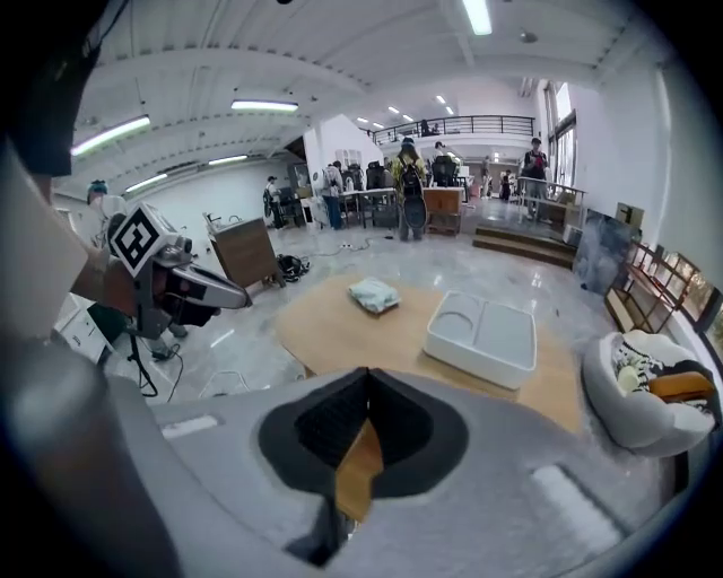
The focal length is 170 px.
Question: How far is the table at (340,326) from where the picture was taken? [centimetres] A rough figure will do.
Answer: 55 centimetres

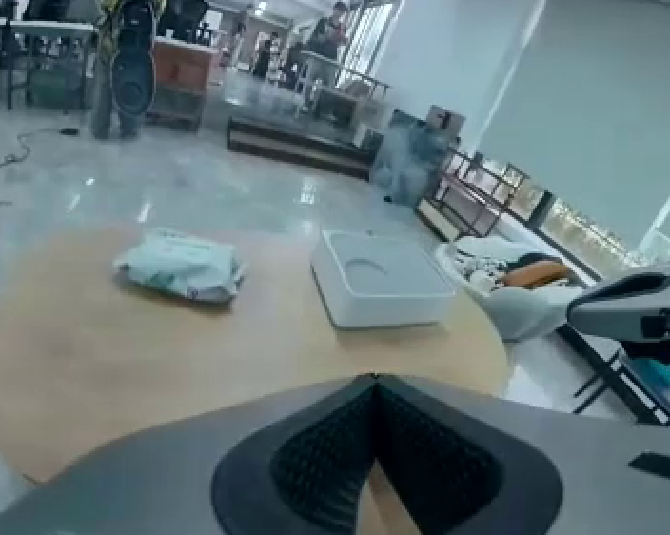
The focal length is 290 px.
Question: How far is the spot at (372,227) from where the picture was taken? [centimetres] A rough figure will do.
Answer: 205 centimetres

